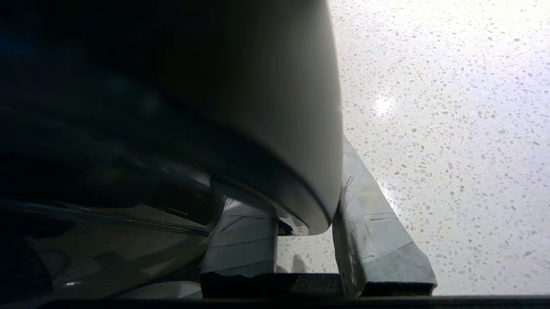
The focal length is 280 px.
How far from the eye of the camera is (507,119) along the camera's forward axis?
243mm

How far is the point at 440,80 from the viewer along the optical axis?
27.2 cm

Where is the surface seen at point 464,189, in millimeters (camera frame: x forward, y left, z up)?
(225, -154, -27)

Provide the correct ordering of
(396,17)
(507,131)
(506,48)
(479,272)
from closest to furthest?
(479,272)
(507,131)
(506,48)
(396,17)

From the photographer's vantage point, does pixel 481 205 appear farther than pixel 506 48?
No

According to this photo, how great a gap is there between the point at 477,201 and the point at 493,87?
118 mm

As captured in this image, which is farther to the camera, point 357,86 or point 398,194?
point 357,86

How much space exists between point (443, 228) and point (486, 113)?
0.120 m

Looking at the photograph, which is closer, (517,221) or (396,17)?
(517,221)

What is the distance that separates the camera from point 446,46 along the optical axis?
0.944ft

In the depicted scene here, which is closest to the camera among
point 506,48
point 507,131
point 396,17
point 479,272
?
point 479,272

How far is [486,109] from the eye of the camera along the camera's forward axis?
251 mm

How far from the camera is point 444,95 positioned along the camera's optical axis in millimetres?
264

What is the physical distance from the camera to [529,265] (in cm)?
19.5

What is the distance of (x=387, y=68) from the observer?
28.8 centimetres

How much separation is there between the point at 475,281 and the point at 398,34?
251 mm

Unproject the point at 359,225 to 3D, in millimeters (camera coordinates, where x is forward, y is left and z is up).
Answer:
(74, -22, -18)

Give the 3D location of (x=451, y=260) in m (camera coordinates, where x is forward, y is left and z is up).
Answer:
(0.204, -0.130, -0.077)

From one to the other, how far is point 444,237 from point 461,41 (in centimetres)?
20.9

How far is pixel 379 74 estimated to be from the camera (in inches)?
11.31

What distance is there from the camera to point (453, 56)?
0.923 feet

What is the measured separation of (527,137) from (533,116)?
0.023m

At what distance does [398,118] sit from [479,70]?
98 millimetres
